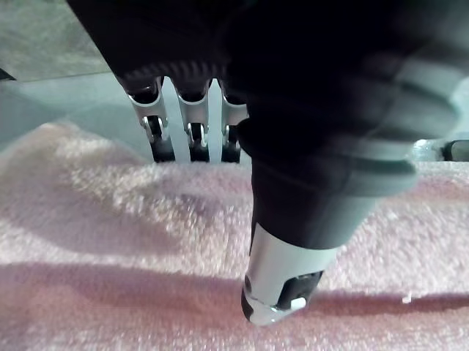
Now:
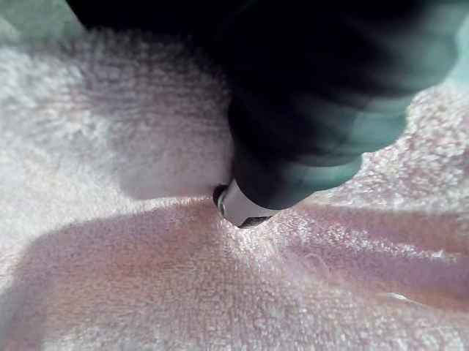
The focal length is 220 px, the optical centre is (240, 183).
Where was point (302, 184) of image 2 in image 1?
moved
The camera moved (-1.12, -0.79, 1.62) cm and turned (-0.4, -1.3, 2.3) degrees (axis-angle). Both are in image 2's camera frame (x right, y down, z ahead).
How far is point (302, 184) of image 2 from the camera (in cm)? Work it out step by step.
Same point in image 1: it moved, so can't triangulate
Estimated depth ≈ 7.0 cm
